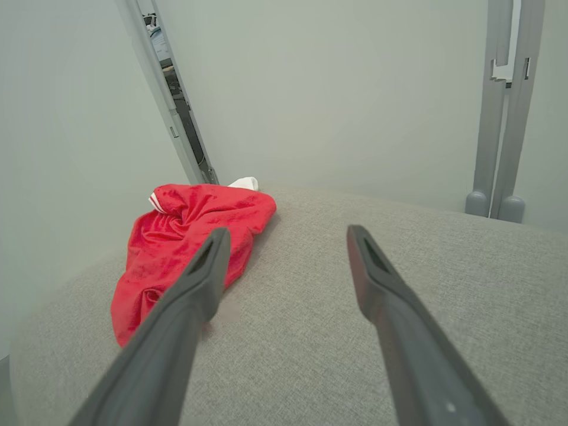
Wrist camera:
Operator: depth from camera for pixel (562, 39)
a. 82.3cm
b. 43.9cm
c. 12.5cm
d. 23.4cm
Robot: b
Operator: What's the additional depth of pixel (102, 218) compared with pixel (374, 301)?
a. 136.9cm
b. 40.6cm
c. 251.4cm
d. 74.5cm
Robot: d
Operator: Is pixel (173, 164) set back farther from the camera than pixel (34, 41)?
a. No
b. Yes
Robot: b
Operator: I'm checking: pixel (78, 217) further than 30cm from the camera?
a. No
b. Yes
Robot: b
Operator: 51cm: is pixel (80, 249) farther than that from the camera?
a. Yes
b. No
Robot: a
